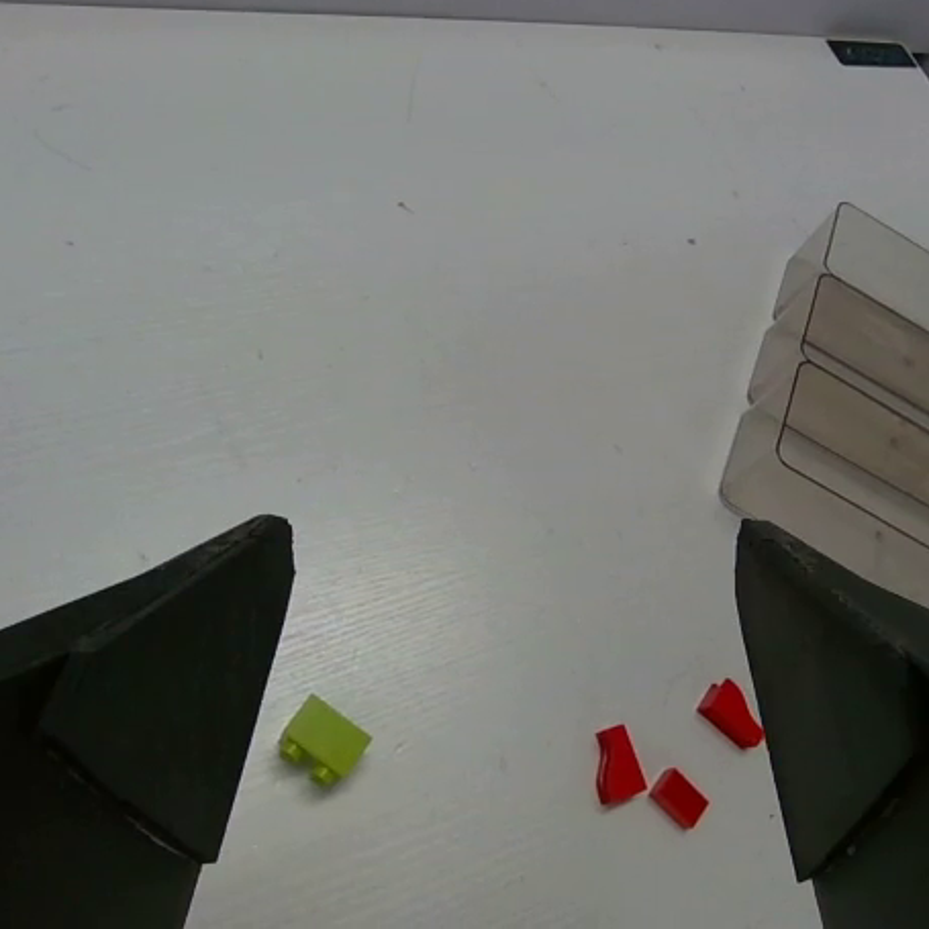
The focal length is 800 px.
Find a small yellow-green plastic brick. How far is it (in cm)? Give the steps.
Pixel: (319, 734)
Endpoints: (292, 721), (355, 767)
Span in pixels = sqrt((355 - 292)^2 + (767 - 721)^2) = 78 px
Real span ≈ 3.2 cm
Distance = focal length * real span / span in pixels = 800 * 3.2 / 78 = 32.8 cm
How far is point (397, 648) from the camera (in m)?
0.38
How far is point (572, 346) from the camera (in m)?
0.50
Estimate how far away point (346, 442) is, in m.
0.42
